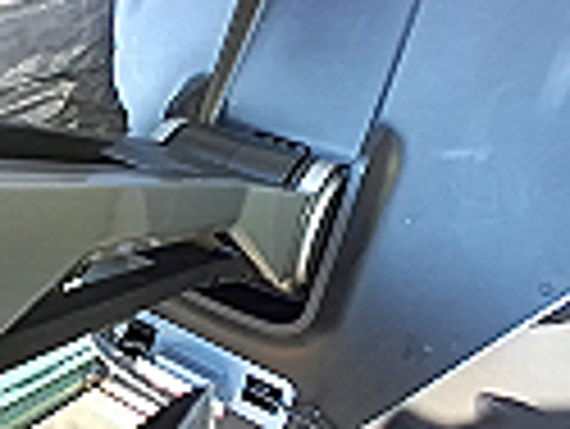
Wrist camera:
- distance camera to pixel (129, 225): 6.6 in
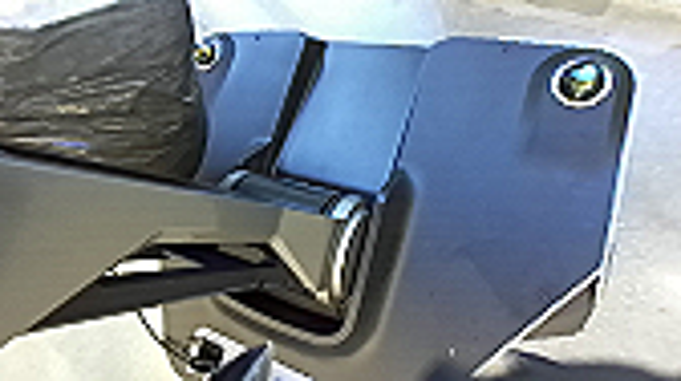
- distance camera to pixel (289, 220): 12.0 in
